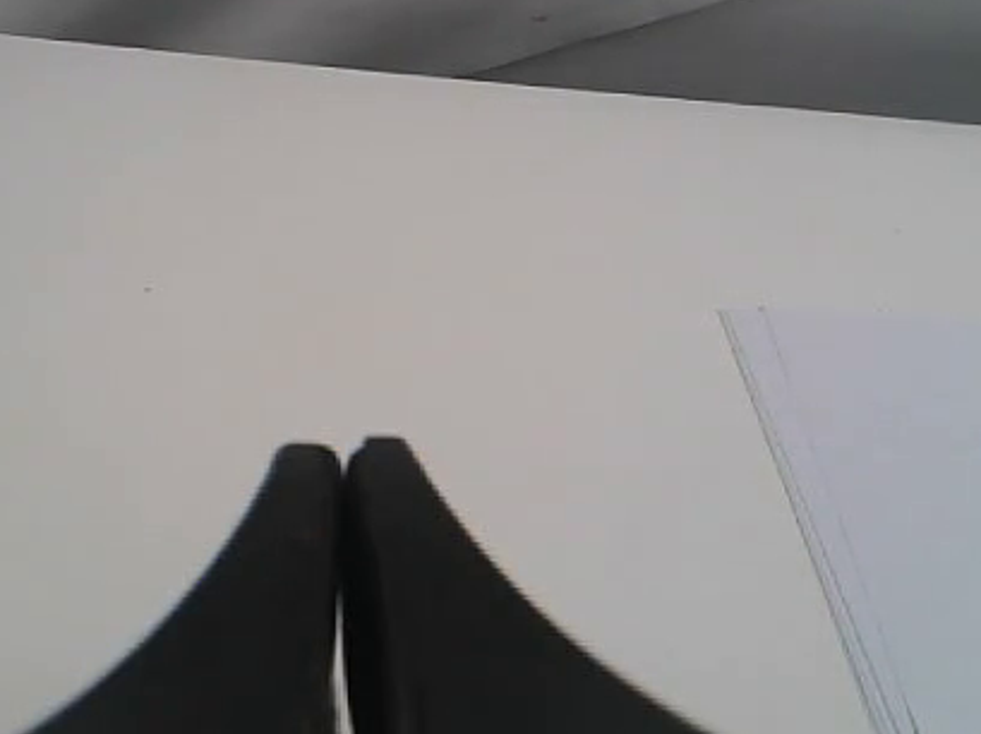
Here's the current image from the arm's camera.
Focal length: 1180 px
### How far must the fingertips go to be at the paper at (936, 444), in cm?
Distance from the fingertips to the paper: 37.3 centimeters.

